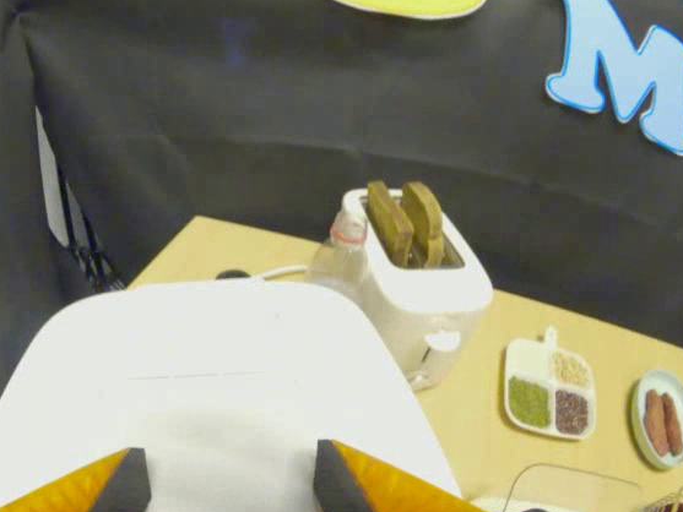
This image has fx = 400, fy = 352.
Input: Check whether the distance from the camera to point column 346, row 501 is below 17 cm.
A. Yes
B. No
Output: A. Yes
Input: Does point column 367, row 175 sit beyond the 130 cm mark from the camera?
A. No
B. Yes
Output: A. No
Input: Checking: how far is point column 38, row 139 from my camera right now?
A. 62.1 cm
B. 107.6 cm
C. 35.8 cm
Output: A. 62.1 cm
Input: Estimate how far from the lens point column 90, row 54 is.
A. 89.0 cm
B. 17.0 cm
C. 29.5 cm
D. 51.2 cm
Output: D. 51.2 cm
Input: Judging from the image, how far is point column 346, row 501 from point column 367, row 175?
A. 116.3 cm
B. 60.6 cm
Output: B. 60.6 cm
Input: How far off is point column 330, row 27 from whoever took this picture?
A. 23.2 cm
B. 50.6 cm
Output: B. 50.6 cm
